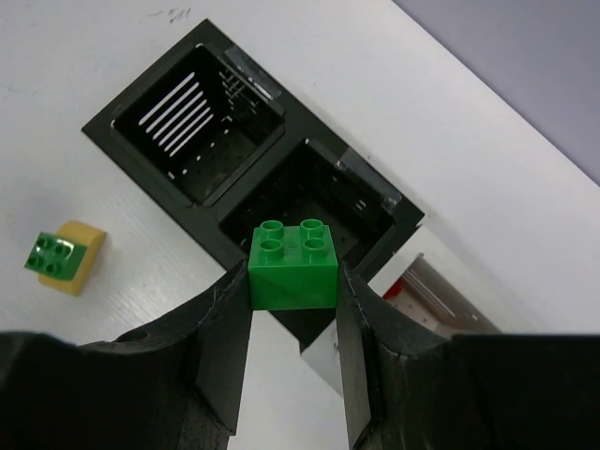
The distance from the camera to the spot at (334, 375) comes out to 20.8 cm.
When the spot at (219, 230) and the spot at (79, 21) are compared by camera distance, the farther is the spot at (79, 21).
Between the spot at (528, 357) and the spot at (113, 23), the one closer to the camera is the spot at (528, 357).
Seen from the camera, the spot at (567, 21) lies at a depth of 28.1 cm.
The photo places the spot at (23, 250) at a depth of 33.4 cm.
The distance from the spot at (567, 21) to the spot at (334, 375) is 31.4 cm.
